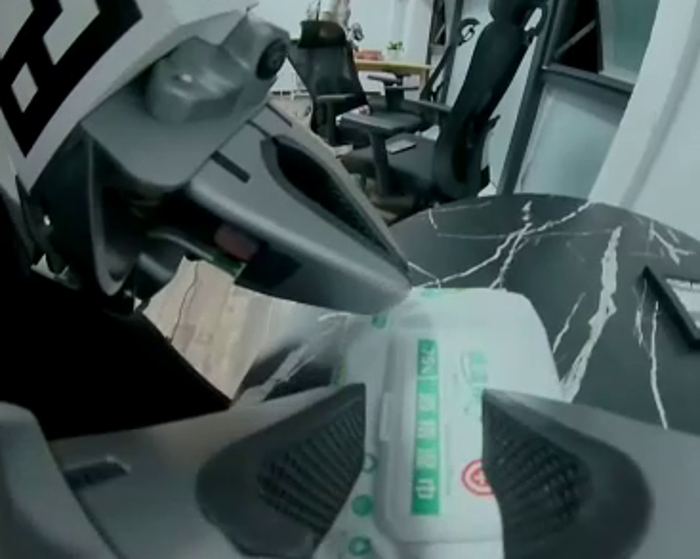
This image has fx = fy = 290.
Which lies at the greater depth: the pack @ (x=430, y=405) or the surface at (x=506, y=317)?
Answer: The surface at (x=506, y=317), I'd say.
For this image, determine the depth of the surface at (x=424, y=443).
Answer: It's about 11.3 centimetres away.
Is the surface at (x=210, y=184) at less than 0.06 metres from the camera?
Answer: nope
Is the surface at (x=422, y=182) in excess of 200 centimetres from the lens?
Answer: nope
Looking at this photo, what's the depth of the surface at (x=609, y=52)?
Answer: Approximately 76.5 centimetres.
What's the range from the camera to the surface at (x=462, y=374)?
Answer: 13.2 centimetres or so.
